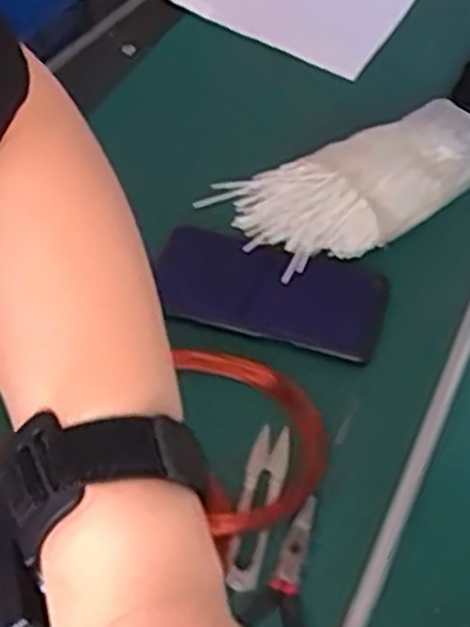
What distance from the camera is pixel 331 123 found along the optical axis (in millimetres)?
740

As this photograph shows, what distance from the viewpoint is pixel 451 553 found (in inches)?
31.69

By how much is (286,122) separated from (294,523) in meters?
0.385

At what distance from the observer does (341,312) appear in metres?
0.589

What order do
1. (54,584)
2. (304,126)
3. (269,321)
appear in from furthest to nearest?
1. (304,126)
2. (269,321)
3. (54,584)

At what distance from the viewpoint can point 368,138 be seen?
65.4 cm

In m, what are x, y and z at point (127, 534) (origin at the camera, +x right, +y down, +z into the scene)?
(-0.031, 0.065, 0.259)

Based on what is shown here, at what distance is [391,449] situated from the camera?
812 millimetres

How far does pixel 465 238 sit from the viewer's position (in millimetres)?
726

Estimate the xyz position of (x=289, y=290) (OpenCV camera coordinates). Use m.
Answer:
(0.040, -0.017, 0.602)

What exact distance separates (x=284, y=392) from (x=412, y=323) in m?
0.282

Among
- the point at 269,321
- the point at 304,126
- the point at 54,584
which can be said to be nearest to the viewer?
the point at 54,584

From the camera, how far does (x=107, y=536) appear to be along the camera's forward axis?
0.847 ft

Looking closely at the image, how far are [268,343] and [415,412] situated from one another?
0.902ft

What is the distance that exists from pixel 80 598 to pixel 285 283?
0.374 meters

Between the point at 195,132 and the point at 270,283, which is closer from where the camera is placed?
the point at 270,283

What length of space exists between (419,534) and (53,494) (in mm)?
619

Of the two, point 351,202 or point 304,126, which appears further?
point 304,126

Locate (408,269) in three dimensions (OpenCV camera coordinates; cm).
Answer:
(16.3, -4.2, 77.6)

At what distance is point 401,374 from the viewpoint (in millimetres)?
802

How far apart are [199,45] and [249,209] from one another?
0.706 ft

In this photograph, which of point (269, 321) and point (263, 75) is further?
point (263, 75)

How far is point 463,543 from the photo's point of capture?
0.804 m
